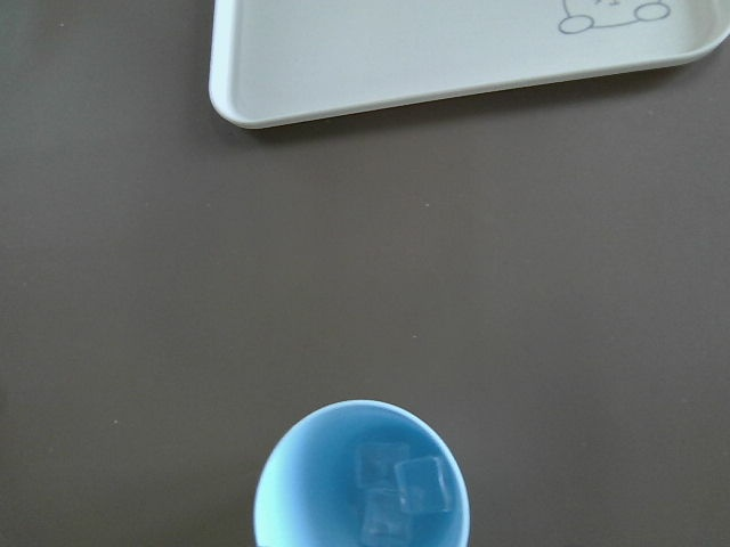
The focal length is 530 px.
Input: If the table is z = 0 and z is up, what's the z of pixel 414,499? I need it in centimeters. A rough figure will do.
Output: 2 cm
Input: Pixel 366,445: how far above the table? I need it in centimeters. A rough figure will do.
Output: 2 cm
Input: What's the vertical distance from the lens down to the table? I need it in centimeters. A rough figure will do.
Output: 28 cm
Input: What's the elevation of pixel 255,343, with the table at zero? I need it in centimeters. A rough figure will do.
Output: 0 cm
